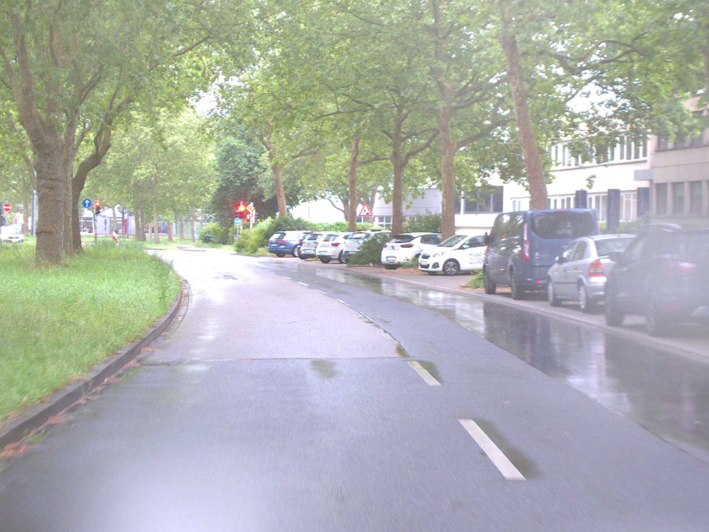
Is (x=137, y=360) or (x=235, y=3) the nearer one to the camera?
(x=137, y=360)

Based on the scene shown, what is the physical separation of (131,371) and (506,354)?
4.85 meters

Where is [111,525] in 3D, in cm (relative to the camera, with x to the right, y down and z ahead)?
(-130, 138, 821)

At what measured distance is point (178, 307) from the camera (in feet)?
89.9

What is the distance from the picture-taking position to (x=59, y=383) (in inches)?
542

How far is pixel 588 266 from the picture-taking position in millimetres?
28987

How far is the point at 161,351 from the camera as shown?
67.7 feet

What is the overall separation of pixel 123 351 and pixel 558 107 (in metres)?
33.6

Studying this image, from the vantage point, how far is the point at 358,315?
92.8 feet

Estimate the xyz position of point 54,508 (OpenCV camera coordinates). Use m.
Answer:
(-1.71, 1.37, 8.75)

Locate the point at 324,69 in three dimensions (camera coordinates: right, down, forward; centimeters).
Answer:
(-110, -734, 5746)

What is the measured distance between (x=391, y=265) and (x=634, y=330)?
38.2 m

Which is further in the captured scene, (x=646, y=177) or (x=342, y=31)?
(x=646, y=177)

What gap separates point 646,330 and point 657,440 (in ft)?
39.1

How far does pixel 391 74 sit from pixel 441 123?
8302 millimetres

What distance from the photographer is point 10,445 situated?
35.7ft

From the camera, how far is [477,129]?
223 feet

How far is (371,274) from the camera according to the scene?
62.7m

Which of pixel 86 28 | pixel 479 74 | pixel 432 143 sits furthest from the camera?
pixel 432 143

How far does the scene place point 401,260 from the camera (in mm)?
56657

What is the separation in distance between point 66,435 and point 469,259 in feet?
135

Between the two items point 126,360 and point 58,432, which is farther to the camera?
point 126,360

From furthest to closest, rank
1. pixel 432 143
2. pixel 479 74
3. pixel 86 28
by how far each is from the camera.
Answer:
pixel 432 143 > pixel 479 74 > pixel 86 28
